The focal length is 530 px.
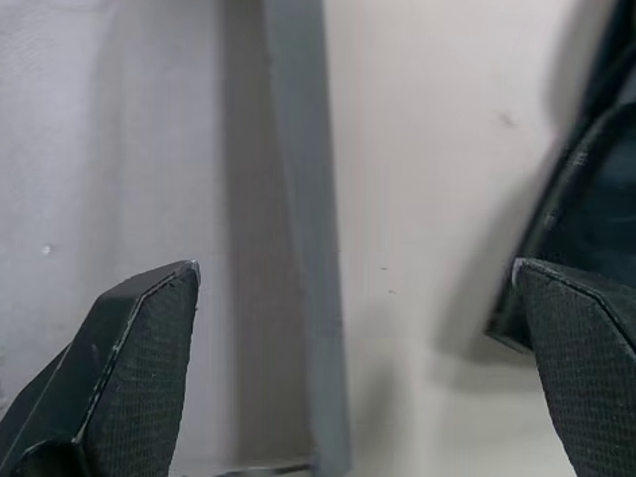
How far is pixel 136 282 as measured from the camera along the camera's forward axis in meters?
0.085

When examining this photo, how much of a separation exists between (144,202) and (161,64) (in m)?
0.046

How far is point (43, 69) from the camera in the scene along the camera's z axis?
0.545 feet

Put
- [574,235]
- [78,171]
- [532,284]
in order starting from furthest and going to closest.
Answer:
[78,171] → [574,235] → [532,284]

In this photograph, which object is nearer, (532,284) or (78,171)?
(532,284)

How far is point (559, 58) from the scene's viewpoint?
0.157m

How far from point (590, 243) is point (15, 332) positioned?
0.150 metres

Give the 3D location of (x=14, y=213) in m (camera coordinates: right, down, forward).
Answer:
(-0.088, -0.007, 0.151)

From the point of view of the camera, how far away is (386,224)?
147mm

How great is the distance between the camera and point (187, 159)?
155 mm

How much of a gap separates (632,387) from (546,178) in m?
0.091

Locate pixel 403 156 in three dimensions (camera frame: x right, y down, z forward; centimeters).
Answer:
(2.5, -2.3, 15.2)

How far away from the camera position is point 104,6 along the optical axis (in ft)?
0.574

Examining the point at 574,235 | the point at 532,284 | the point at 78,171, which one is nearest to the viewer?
the point at 532,284

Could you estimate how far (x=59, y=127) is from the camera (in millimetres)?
161

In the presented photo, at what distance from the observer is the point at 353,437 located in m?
0.133

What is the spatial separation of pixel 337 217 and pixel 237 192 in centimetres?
2.9

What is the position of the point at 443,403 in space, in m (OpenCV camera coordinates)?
(0.032, 0.041, 0.134)

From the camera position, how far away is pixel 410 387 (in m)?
0.136

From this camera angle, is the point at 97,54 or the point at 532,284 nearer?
the point at 532,284

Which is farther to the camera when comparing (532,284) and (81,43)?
(81,43)
